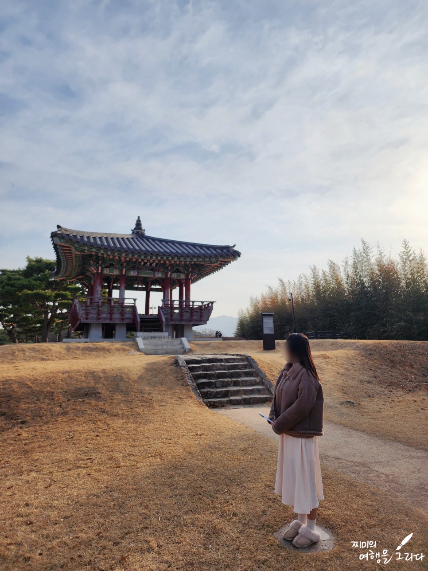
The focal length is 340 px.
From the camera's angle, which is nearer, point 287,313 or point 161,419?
point 161,419

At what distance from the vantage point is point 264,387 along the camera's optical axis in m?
8.59

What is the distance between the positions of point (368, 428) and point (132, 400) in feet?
14.7

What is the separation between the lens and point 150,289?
21.4m

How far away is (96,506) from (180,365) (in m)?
5.69

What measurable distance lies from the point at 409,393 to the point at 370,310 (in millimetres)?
9652

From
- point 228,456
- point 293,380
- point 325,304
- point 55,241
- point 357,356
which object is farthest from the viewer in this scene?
point 325,304

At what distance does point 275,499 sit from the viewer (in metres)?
3.33

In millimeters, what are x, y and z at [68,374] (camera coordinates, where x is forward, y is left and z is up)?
(7781, 3328, -2025)

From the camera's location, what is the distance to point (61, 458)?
4555 millimetres

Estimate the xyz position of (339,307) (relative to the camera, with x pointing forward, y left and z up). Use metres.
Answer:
(19.81, -7.27, -1.25)

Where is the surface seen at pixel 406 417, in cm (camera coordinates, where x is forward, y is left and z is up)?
(690, -390, -266)

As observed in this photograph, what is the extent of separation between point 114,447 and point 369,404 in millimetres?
5992

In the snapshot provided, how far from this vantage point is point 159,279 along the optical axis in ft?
65.0

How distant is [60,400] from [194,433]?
2938mm

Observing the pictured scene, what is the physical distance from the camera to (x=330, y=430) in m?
6.00

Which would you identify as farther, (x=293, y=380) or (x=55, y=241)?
(x=55, y=241)

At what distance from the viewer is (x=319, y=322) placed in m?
21.0

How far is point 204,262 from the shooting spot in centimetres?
1778

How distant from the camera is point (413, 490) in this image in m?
3.54

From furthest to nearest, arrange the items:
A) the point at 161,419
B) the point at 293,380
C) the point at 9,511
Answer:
the point at 161,419, the point at 9,511, the point at 293,380

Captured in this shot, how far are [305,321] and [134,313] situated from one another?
1164 centimetres

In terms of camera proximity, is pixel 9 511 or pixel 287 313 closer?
pixel 9 511
